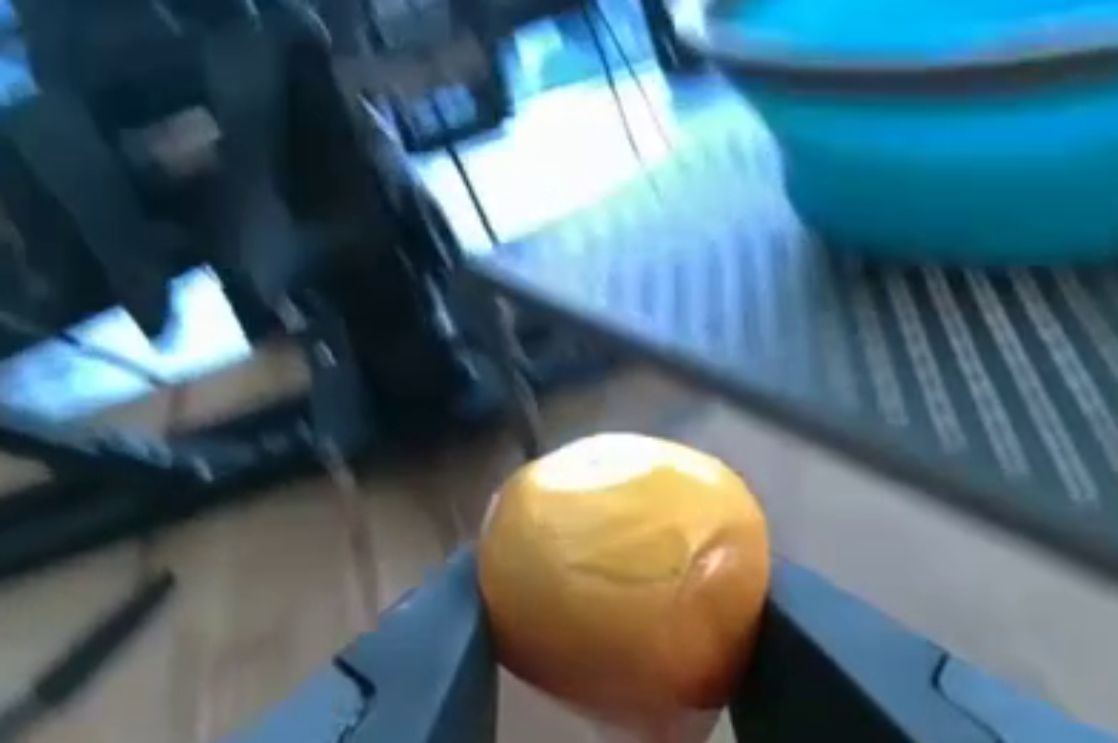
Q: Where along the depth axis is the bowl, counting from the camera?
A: 206 mm.
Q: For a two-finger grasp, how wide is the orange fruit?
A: 29 mm.
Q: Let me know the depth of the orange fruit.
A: 87 mm.
